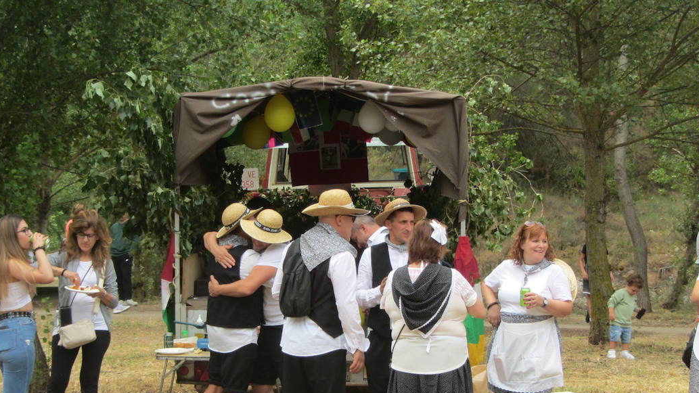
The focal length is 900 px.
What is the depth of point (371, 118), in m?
7.457
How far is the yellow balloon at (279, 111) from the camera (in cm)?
712.5
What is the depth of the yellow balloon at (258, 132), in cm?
760.2
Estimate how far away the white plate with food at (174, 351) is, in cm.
636.3
